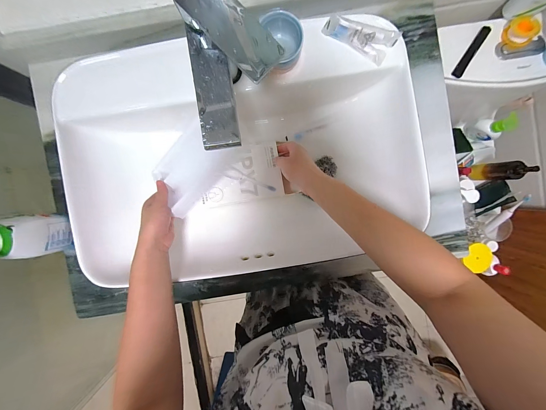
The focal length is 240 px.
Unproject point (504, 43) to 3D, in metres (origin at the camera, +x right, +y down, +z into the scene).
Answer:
(0.541, -0.376, 0.571)

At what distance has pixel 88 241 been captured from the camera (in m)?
0.426

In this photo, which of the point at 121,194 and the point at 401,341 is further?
the point at 121,194

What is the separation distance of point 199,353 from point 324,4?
5.217 feet

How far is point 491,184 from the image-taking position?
89.6 cm

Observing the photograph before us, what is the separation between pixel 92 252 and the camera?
42.9 centimetres

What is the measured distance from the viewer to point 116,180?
18.36 inches

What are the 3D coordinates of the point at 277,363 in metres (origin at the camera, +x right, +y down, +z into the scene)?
(0.005, 0.161, 0.247)

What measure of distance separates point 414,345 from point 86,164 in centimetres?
62.5

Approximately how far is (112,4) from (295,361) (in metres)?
0.650

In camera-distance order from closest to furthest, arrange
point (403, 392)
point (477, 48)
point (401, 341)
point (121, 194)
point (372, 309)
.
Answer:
point (403, 392)
point (401, 341)
point (372, 309)
point (121, 194)
point (477, 48)

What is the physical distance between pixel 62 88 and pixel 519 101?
124.8cm

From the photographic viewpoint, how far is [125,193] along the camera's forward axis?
47.9 cm

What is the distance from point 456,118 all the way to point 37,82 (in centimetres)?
124.3

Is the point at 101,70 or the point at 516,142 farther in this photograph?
the point at 516,142

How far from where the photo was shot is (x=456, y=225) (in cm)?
48.9

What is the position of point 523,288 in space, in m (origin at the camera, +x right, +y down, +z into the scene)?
(1.003, 0.333, 0.977)

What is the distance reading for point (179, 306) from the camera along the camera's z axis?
1.312m

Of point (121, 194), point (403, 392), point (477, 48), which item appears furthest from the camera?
point (477, 48)

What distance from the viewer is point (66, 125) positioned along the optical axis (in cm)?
40.5

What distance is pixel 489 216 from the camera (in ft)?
2.839

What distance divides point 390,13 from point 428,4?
7.8 cm

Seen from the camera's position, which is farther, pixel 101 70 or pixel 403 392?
pixel 101 70
